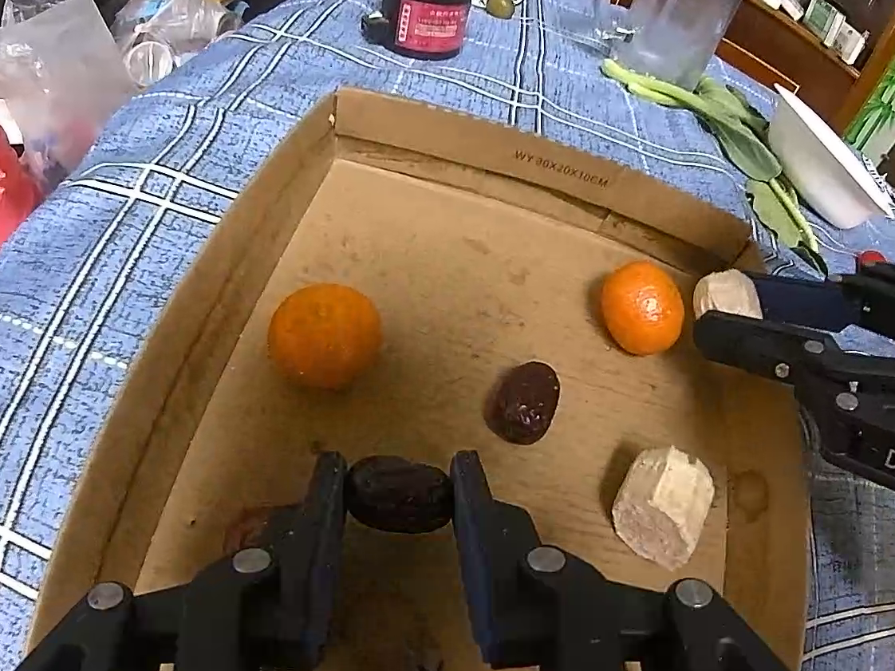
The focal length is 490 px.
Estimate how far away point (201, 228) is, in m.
0.182
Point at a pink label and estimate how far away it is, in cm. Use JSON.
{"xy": [427, 12], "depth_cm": 25.4}
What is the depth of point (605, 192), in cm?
19.3
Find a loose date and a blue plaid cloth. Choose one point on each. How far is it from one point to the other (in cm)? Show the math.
Loose date: at (522, 401), depth: about 14.4 cm
Blue plaid cloth: at (28, 360), depth: about 13.7 cm
Offset across the image: about 16.9 cm
Depth offset = 14.4 - 13.7 = 0.7 cm
Distance = sqrt(offset across the image^2 + depth offset^2) = sqrt(16.9^2 + 0.7^2) = 16.9 cm
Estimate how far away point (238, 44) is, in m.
0.250
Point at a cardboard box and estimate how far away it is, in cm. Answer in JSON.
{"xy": [211, 312], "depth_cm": 14.2}
